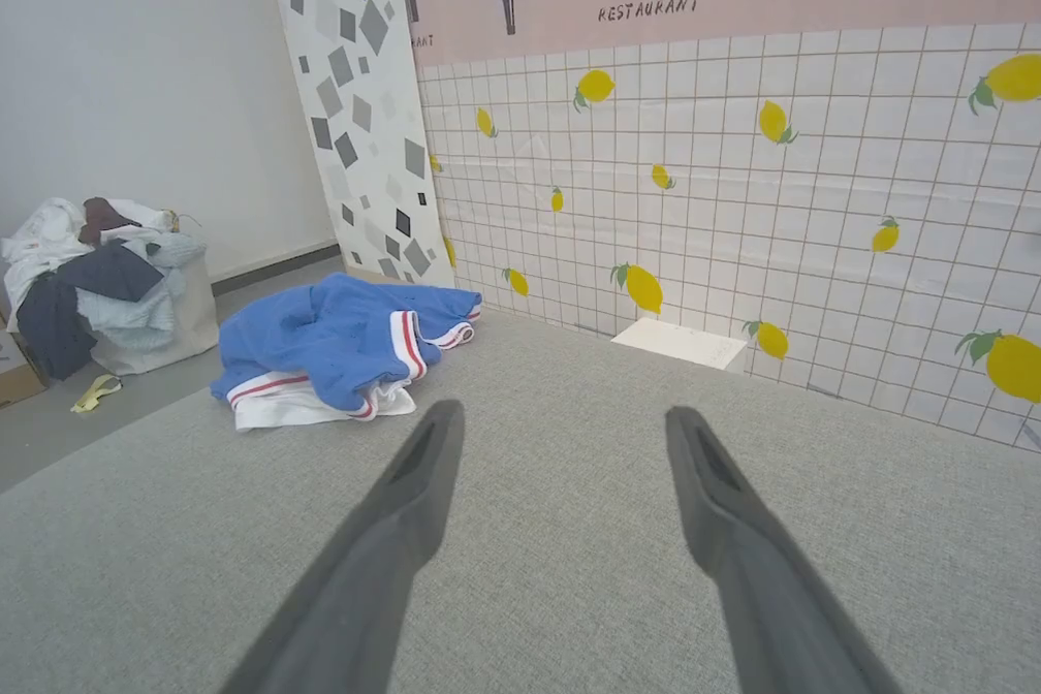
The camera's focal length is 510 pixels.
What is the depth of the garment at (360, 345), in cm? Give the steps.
Physical size ~ 21.8 cm
Edges: (221, 357), (471, 337)
Size in pixels = sqrt((471 - 221)**2 + (357 - 337)**2) = 251 px
Distance from the camera = focal length * physical size / size in pixels = 510 * 21.8 / 251 = 44.3 cm
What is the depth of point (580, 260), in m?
1.071
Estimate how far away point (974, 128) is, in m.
0.602
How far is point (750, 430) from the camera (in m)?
0.345
